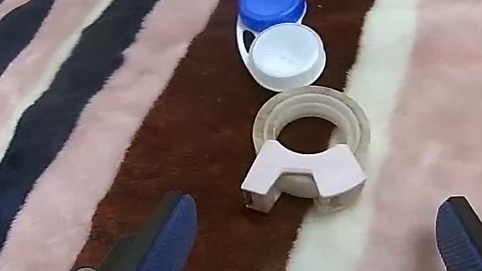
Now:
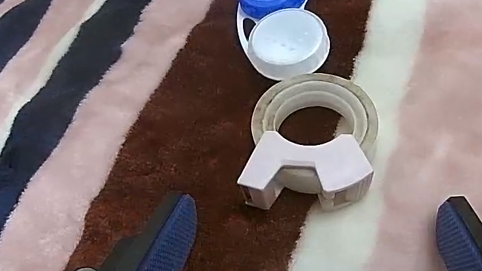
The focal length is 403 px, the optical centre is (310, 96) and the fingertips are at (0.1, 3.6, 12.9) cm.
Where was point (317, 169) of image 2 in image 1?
[314, 176]
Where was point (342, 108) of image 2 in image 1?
[337, 119]
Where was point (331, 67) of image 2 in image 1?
[326, 79]
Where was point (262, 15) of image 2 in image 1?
[262, 29]
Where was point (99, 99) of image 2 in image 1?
[103, 104]
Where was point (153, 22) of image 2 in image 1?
[154, 30]
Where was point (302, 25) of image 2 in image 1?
[299, 39]
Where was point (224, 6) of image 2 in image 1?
[224, 16]
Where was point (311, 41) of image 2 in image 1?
[309, 55]
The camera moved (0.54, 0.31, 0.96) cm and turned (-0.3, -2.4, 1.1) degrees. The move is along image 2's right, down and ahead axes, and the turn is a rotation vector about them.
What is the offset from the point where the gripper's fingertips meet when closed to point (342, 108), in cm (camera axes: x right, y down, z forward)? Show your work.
Same point in image 1: (337, 119)
Lens distortion: small
Corrected for the turn = (337, 119) rotated by (0.3, 2.4, -1.1) degrees = (354, 116)
Shift in x = 354 − 342 = 12 px
Pixels from centre = 354 − 310 = 44 px
Depth = (focal length × move right − pixels from centre × move ahead) / shift = (403 × 0.54 − 44 × 0.96) / 12 = (217.62 − 42.24) / 12 = 175.38 / 12 = 14.6 cm
Right of the camera = (x − centre x) × depth / focal length = (342 − 310) × 14.6 / 403 = 1.2 cm
Down from the camera = (y − centre y) × depth / focal length = (108 − 96) × 14.6 / 403 = 0.4 cm
Offset = (right, down, depth) − fingertips = (1.2, 0.4, 14.6) − (0.1, 3.6, 12.9) = (1.1, -3.2, 1.7) cm
Is that point where the fingertips would close? no
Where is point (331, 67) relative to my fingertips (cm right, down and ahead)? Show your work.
Same point in image 1: (326, 79)
Lens distortion: small
Corrected for the turn = (326, 79) rotated by (0.3, 2.4, -1.1) degrees = (343, 76)
Shift in x = 343 − 331 = 12 px
Pixels from centre = 343 − 310 = 33 px
Depth = (focal length × move right − pixels from centre × move ahead) / shift = (403 × 0.54 − 33 × 0.96) / 12 = (217.62 − 31.68) / 12 = 185.94 / 12 = 15.5 cm
Right of the camera = (x − centre x) × depth / focal length = (331 − 310) × 15.5 / 403 = 0.8 cm
Down from the camera = (y − centre y) × depth / focal length = (67 − 96) × 15.5 / 403 = -1.1 cm
Offset = (right, down, depth) − fingertips = (0.8, -1.1, 15.5) − (0.1, 3.6, 12.9) = (0.7, -4.7, 2.6) cm
Is that point where the fingertips would close? no
